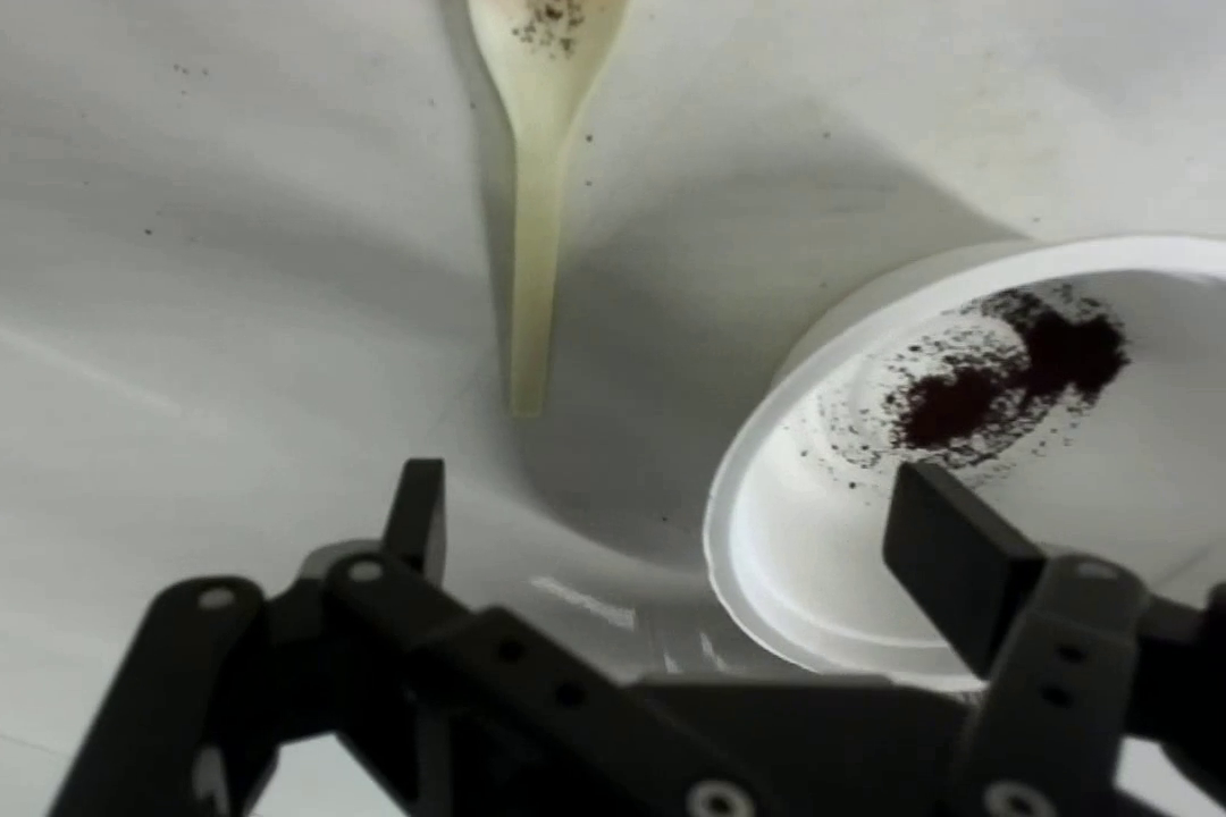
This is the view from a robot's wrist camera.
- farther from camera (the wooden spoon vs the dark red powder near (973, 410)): the dark red powder
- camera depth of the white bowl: 24.5 cm
